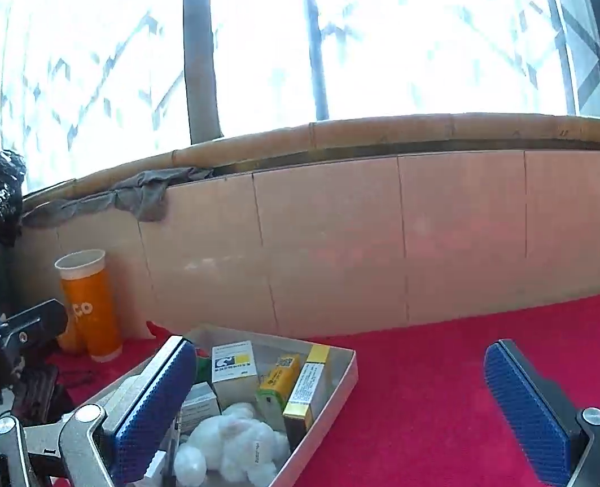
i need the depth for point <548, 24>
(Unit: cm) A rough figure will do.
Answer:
around 53 cm
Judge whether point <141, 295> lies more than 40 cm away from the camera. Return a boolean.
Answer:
true
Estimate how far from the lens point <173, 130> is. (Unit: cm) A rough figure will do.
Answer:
around 65 cm
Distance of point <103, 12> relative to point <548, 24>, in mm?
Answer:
around 1061 mm
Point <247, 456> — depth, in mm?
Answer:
around 247 mm
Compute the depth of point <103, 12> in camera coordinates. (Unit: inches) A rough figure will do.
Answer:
around 24 in
